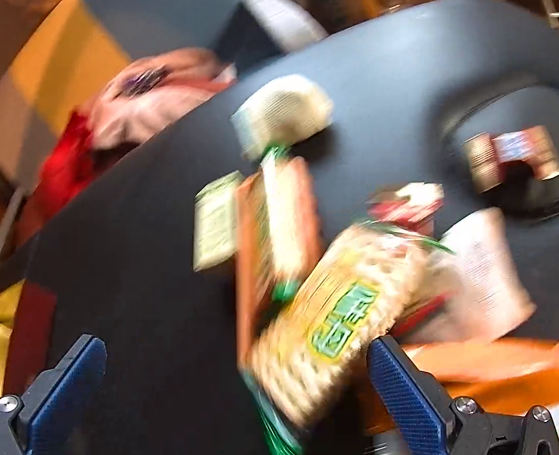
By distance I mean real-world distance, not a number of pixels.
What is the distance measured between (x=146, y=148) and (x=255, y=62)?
553 mm

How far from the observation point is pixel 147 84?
604 mm

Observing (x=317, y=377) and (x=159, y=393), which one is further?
(x=159, y=393)

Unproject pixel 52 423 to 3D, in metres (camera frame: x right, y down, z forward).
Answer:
(-0.059, 0.052, 0.055)

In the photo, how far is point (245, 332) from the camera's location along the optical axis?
0.160 metres

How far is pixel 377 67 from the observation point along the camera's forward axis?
10.97 inches

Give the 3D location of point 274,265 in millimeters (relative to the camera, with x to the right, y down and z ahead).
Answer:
(-3, 19, 160)

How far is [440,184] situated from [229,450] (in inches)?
8.62

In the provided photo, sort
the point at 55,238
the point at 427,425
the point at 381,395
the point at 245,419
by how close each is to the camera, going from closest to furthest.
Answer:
the point at 427,425
the point at 381,395
the point at 245,419
the point at 55,238

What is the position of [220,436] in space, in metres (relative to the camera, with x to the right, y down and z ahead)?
(-0.034, 0.133, 0.165)

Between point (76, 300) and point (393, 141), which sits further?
point (76, 300)

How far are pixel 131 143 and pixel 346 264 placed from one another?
528 millimetres

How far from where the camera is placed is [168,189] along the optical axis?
0.329 meters

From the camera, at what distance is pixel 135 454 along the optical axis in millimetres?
177

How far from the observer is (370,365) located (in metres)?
0.109

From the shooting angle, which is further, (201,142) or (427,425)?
(201,142)

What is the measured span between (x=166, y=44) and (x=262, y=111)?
2.306 feet

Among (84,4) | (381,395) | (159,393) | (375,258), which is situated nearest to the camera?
(381,395)

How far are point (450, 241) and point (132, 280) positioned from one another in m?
0.273

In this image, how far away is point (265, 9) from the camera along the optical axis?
525mm

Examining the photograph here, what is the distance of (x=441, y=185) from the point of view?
0.191 metres

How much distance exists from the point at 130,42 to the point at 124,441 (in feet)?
3.063

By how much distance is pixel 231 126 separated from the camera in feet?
1.092
